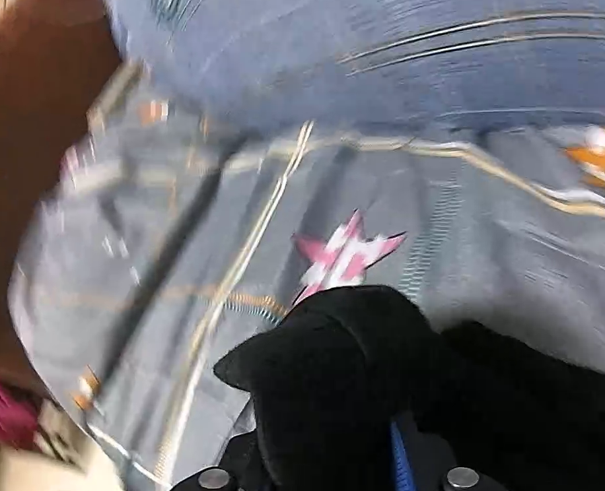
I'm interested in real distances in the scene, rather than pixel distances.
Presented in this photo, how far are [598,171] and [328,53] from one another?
0.876 feet

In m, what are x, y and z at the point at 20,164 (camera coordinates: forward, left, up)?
(0.652, 0.557, 0.176)

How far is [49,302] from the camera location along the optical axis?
558 mm

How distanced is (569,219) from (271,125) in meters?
0.398

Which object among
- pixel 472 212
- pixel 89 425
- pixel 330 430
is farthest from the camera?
pixel 89 425

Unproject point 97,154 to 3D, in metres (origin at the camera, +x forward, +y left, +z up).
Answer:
(0.625, 0.353, 0.164)

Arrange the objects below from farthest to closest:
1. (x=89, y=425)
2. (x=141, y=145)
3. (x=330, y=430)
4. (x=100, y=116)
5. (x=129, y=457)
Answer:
(x=100, y=116), (x=141, y=145), (x=89, y=425), (x=129, y=457), (x=330, y=430)

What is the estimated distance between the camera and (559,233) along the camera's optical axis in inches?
9.03

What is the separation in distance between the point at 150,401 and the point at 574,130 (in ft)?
1.619

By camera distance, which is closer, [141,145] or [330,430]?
[330,430]

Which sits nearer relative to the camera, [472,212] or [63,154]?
[472,212]

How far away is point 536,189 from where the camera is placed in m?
0.259

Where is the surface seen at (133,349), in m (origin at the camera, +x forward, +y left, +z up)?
(0.506, 0.233, -0.135)

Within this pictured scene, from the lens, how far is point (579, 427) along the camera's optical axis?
0.470 feet

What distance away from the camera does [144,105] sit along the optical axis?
627 millimetres

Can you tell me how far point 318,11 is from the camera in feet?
1.112

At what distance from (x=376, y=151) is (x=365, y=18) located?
5.42 inches

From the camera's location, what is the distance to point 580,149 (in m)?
0.256

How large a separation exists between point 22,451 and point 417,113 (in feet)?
4.947

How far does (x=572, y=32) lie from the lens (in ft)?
0.665

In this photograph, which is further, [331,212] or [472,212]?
[331,212]

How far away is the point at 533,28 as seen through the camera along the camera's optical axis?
0.223 m

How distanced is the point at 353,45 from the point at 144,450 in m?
0.468
